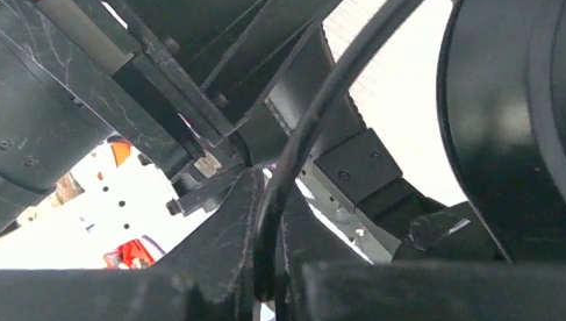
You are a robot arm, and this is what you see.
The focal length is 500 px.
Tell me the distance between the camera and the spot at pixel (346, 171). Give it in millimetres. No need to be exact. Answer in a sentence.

The camera is 205 mm from the spot at pixel (346, 171).

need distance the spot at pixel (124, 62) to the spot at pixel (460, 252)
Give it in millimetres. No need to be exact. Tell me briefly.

Best guess: 118 mm.

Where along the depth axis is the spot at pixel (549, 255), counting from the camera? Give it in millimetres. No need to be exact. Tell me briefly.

Looks like 79 mm.

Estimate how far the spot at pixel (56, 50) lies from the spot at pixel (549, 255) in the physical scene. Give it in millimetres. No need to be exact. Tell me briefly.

Best guess: 115 mm.

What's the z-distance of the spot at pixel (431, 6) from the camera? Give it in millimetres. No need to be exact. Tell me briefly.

About 343 mm from the camera.

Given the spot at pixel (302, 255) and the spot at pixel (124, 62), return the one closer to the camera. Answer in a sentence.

It looks like the spot at pixel (302, 255) is nearer.

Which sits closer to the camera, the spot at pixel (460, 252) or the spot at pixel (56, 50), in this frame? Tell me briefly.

Looks like the spot at pixel (56, 50).

